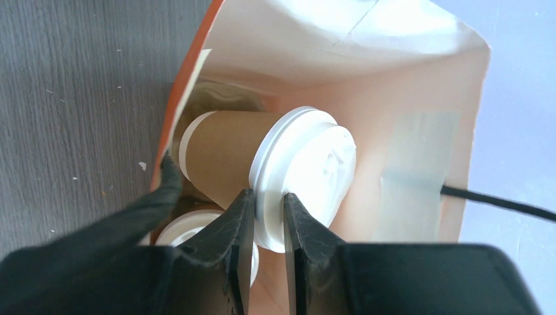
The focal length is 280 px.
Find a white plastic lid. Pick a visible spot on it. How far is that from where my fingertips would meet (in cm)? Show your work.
Where the fingertips would meet: pixel (268, 195), depth: about 14.9 cm
White plastic lid: pixel (303, 162), depth: about 15.0 cm
Ahead = object depth - fingertip depth = 15.0 - 14.9 = 0.1 cm
Right of the fingertips: about 1.8 cm
Down from the fingertips: about -1.7 cm
Total distance = sqrt(ahead^2 + right^2 + down^2) = sqrt(0.1^2 + 1.8^2 + (-1.7)^2) = 2.5 cm
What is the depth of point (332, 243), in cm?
8.0
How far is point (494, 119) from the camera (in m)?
0.53
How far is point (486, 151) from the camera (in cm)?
54.5
